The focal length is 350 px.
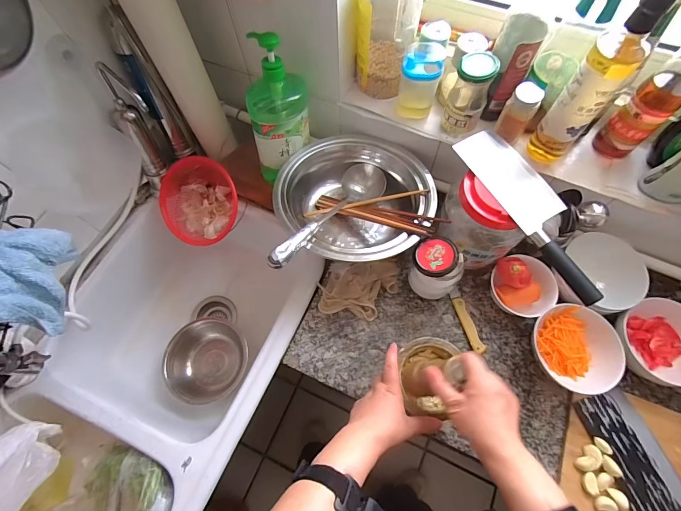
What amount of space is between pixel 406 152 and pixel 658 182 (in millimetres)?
388

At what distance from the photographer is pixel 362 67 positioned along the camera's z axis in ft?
1.995

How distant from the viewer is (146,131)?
0.637m

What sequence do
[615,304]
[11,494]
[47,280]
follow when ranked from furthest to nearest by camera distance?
[615,304] > [11,494] > [47,280]

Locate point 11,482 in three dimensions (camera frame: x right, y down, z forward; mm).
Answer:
(-457, 315, 487)

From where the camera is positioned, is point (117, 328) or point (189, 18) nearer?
point (189, 18)

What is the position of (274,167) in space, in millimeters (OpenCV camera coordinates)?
(-126, -167, 668)

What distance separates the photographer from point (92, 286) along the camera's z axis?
70.6 centimetres

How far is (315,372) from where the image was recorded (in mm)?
608

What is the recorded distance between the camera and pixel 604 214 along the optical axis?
1.823ft

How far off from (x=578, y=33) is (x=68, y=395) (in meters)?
0.952

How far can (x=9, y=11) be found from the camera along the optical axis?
37.3 cm

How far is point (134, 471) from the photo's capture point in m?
0.558

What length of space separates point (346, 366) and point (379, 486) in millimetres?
807

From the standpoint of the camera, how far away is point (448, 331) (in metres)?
0.633

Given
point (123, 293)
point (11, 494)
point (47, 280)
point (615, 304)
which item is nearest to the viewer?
point (47, 280)

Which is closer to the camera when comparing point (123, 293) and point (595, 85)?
point (595, 85)

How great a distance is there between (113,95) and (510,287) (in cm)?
74.3

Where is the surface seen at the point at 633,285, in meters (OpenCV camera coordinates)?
(0.482, 0.050, 0.579)

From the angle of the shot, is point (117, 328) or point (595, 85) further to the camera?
point (117, 328)

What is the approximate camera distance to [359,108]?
2.107 ft

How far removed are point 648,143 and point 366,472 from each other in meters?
0.651

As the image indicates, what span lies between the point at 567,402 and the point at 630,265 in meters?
0.249
